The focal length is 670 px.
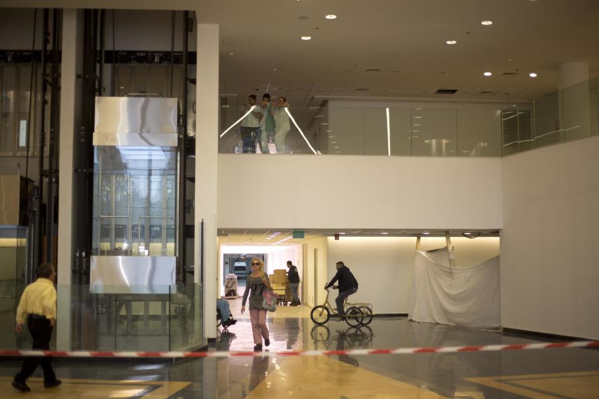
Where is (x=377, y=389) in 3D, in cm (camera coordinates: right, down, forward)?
(92, 224, 782)

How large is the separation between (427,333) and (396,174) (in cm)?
366

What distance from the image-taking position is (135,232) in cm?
1166

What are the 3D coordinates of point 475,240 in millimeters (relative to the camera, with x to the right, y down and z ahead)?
(5232, 1236, 19844)

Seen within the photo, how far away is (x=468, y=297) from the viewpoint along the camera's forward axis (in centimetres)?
1661

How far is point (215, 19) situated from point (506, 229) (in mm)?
8148

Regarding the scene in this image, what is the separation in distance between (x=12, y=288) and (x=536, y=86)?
1508 cm

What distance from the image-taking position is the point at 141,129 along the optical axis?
38.4ft

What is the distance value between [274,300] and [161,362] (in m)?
2.49

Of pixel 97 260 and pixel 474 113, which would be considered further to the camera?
pixel 474 113

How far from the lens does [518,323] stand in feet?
49.5

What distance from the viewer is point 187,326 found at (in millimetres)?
10375

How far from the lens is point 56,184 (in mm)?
12539

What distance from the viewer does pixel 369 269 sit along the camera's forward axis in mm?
19719

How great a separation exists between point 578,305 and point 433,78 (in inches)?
310

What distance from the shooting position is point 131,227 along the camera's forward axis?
11.6 metres

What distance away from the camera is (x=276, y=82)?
19.0m

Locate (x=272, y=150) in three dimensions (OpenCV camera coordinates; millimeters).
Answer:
(-595, -1100, 14953)

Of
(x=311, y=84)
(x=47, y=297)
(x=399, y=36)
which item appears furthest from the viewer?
(x=311, y=84)

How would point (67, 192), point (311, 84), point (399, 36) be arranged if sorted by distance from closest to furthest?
point (67, 192), point (399, 36), point (311, 84)

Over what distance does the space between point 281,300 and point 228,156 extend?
11.6m

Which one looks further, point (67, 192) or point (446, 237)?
point (446, 237)
